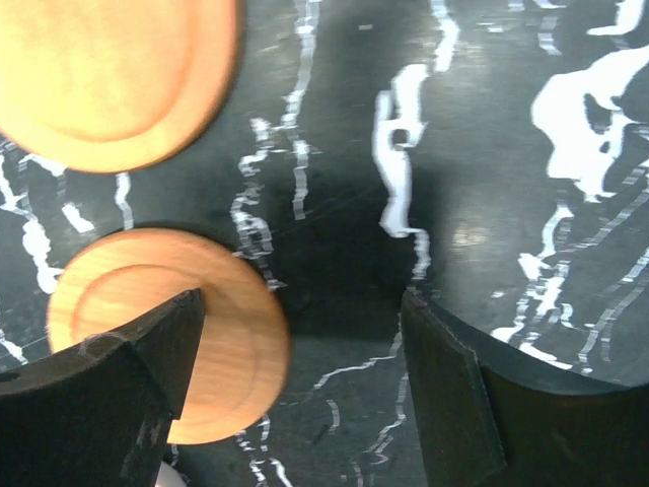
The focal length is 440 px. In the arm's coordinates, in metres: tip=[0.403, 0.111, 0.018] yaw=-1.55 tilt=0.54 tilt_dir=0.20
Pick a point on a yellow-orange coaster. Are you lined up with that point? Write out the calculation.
Yellow-orange coaster: at (95, 76)
Where the gripper would land: (301, 292)
Offset right in the image ≈ -0.058 m
Offset up in the image ≈ 0.071 m
Image right, in the arm's axes = (cos(yaw), sin(yaw)) = (cos(-1.55), sin(-1.55)) = (0.021, -1.000)
Image up, in the arm's axes = (-sin(yaw), cos(yaw)) = (1.000, 0.021)
Move = offset right × image right + offset up × image up = -0.058 × (0.021, -1.000) + 0.071 × (1.000, 0.021) = (0.070, 0.059) m
New position = tip + move = (0.403, 0.111) + (0.070, 0.059) = (0.473, 0.170) m
Length of the move = √(0.070² + 0.059²) = 0.092 m
Lined up (within 0.02 m)? 0.092 ≥ 0.02, so no
